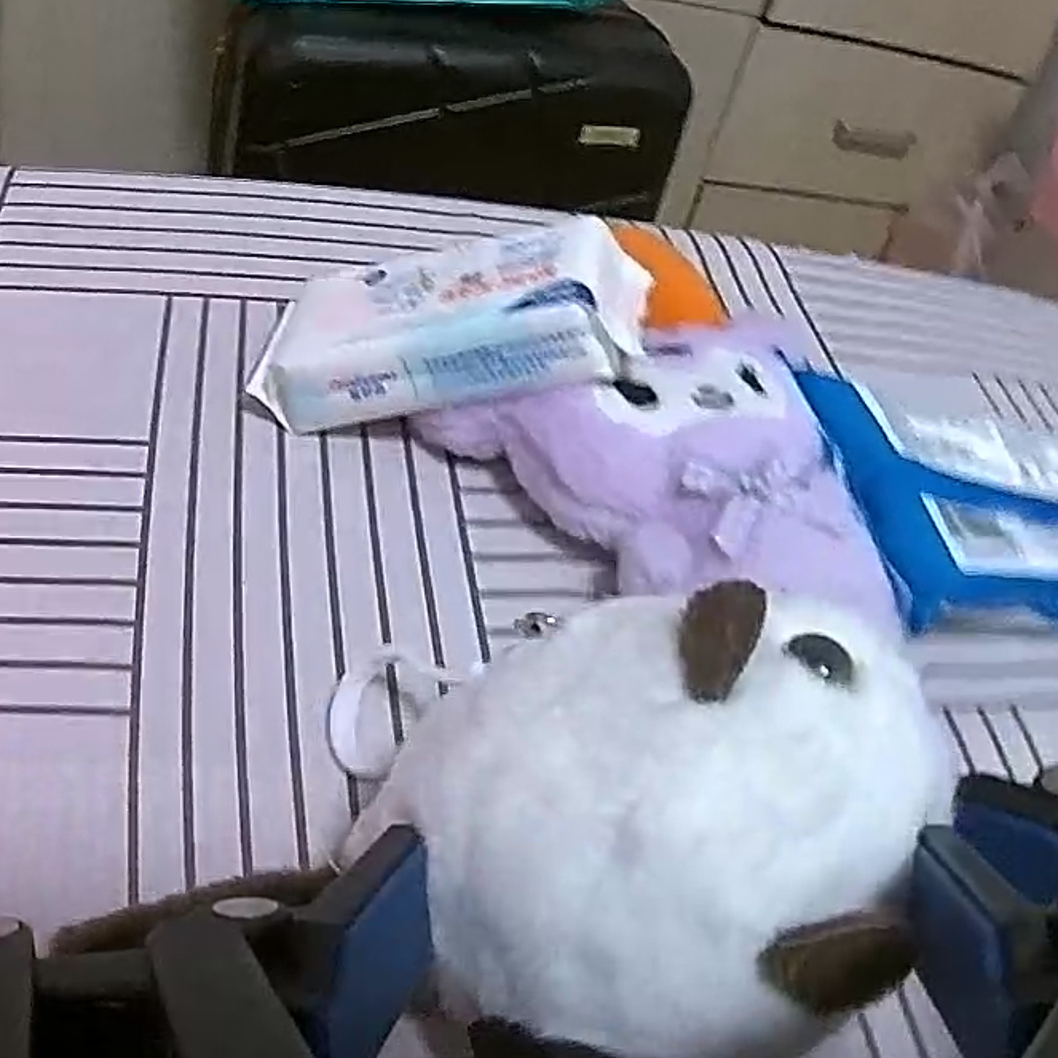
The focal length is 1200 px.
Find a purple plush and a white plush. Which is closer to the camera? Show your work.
Purple plush: pixel (694, 466), depth ≈ 25.1 cm
White plush: pixel (624, 841), depth ≈ 13.4 cm
Comparison: 13.4 < 25.1
Closer to the camera: white plush
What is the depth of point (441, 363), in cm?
25.2
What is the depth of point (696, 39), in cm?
105.7
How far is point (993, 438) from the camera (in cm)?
31.9
